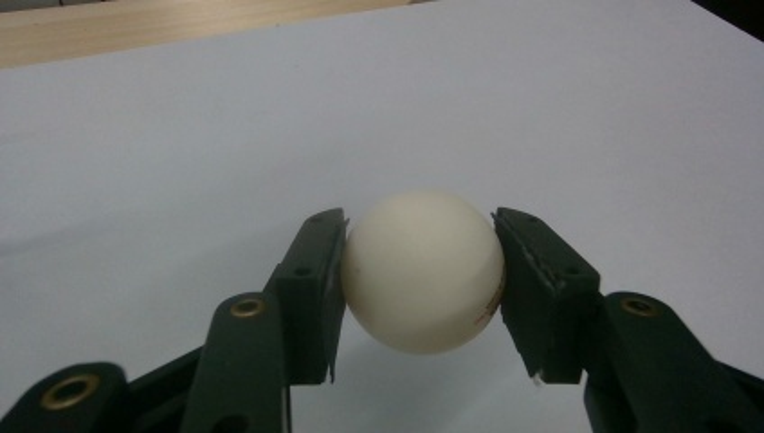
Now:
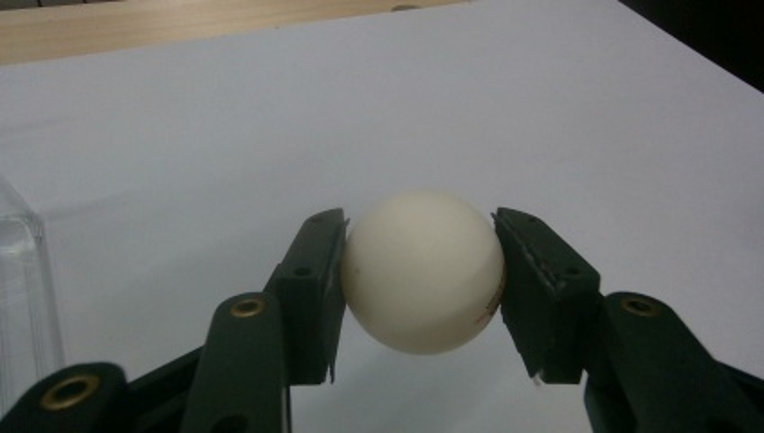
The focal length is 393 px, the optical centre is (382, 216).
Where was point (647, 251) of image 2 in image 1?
[720, 288]
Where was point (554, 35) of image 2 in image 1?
[593, 26]
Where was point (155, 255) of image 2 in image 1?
[118, 300]
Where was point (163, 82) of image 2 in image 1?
[145, 89]
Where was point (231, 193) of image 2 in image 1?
[214, 221]
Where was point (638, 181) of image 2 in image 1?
[703, 198]
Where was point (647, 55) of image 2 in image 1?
[705, 45]
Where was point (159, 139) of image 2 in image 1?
[135, 157]
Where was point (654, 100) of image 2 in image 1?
[717, 98]
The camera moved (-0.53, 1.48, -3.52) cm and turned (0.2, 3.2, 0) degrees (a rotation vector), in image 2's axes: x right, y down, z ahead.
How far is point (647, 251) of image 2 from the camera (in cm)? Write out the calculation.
In image 1: (720, 288)
Lens distortion: small
Corrected for the turn = (720, 288) rotated by (-0.2, -3.2, 0) degrees = (684, 286)
Disparity in x = 684 − 647 = 37 px
Pixels from centre = 684 − 382 = 302 px
Depth = (focal length × move right − pixels from centre × move ahead) ÷ disparity = (393 × (-0.53) − 302 × (-3.52)) ÷ 37 = (-208.29 − (-1063.04)) ÷ 37 = 854.75 ÷ 37 = 23.1 cm
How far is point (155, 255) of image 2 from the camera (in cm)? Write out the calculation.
In image 1: (118, 300)
Lens distortion: small
Corrected for the turn = (118, 300) rotated by (-0.2, -3.2, 0) degrees = (85, 305)
Disparity in x = 85 − 155 = -70 px
Pixels from centre = 85 − 382 = -297 px
Depth = (focal length × move right − pixels from centre × move ahead) ÷ disparity = (393 × (-0.53) − (-297) × (-3.52)) ÷ (-70) = (-208.29 − 1045.44) ÷ (-70) = -1253.73 ÷ (-70) = 17.9 cm
